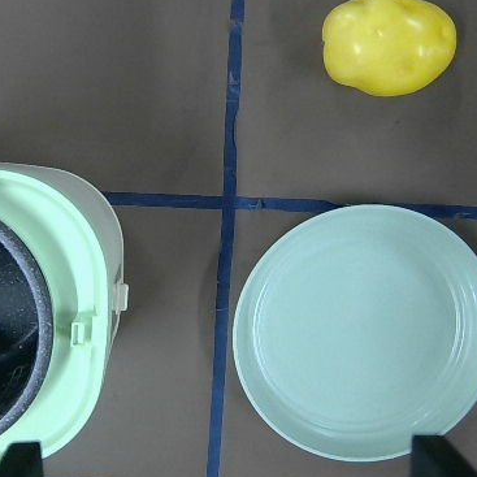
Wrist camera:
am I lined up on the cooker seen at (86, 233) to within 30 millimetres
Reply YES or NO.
NO
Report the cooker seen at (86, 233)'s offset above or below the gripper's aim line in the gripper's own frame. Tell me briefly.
Move the gripper 43 millimetres up.
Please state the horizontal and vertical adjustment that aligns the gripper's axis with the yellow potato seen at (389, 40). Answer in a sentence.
The gripper should go 126 millimetres to the right and 161 millimetres up.
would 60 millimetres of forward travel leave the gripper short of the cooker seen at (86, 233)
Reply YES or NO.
YES
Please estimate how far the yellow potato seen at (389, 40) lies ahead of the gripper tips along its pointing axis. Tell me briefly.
About 261 millimetres, forward only.
